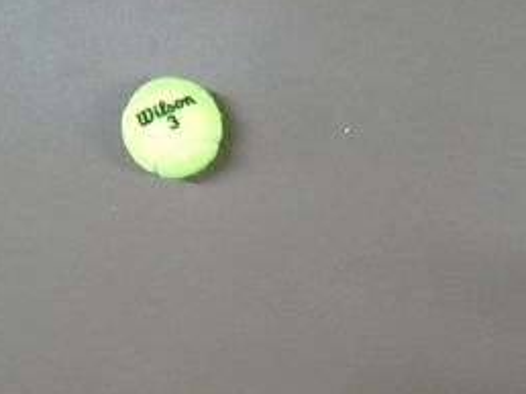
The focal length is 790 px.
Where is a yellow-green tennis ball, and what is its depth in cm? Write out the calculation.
Location: (170, 117)
Edge pixels: (123, 128), (221, 128)
Size in pixels = 221 - 123 = 98 px
Real size: about 6.6 cm
Distance = focal length * real size / size in pixels = 790 * 6.6 / 98 = 53.2 cm
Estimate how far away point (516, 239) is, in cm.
58.5
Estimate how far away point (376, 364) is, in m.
0.608
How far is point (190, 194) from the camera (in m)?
0.592
